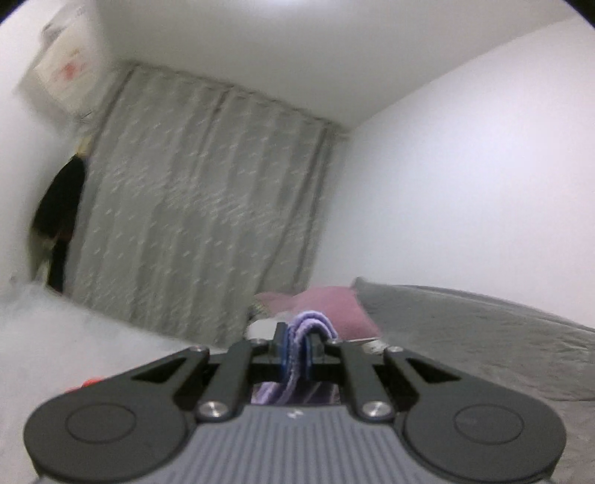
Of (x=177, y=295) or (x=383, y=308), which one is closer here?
(x=383, y=308)

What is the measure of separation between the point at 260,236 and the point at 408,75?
194.3cm

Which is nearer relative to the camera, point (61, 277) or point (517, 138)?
point (517, 138)

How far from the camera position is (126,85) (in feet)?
6.581

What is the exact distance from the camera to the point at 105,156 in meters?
2.021

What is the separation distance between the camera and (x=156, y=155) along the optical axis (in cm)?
219.5

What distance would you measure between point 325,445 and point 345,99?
2735 mm

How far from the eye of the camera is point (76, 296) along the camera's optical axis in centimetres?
195.9

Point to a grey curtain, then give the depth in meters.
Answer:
(201, 193), 2.344 meters

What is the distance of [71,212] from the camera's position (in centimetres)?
179.6

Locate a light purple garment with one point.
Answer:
(314, 322)

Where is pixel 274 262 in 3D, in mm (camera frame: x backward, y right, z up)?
(-2629, -212, -24)

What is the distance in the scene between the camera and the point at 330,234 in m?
2.562

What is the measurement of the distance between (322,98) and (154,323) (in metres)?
2.631

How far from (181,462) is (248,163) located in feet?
8.693

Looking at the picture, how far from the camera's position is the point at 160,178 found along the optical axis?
222.3cm

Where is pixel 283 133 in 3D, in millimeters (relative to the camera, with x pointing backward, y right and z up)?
(-2574, -130, 1264)

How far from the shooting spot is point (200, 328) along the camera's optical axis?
2383 millimetres

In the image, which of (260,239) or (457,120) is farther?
(260,239)
